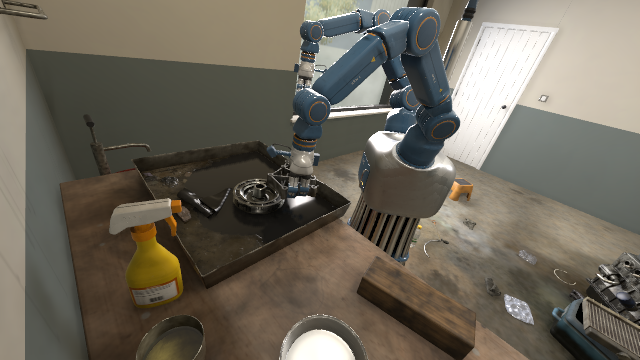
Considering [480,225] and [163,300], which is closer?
[163,300]

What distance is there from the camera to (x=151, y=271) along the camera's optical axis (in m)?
0.415

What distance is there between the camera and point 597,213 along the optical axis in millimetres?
3184

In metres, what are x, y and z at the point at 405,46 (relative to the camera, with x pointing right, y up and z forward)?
(0.198, 0.309, 0.552)

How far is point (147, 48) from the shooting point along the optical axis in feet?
4.825

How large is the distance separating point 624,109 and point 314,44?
4.117 metres

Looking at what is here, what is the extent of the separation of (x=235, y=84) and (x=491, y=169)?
405.1 cm

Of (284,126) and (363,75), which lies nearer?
(363,75)

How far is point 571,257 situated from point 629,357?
1.390 metres

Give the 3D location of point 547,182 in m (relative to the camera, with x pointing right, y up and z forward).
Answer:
(3.299, -0.036, 3.461)

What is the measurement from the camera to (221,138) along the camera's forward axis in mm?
2085

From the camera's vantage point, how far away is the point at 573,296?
6.090ft

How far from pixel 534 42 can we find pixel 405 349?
443.8cm

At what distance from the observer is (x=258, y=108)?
2.203 metres

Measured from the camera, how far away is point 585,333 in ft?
4.445

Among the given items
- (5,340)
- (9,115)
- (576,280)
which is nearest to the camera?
(5,340)

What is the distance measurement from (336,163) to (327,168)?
234 millimetres

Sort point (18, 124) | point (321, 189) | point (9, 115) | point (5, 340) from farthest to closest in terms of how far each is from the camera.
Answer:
point (321, 189) > point (18, 124) > point (9, 115) > point (5, 340)

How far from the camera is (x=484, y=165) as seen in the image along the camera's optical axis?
3.960 meters

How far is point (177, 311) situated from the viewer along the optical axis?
1.499 feet

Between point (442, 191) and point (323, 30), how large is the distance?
774 mm

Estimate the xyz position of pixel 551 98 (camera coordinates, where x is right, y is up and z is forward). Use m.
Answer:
(3.130, 1.102, 3.226)

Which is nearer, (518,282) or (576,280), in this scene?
(518,282)
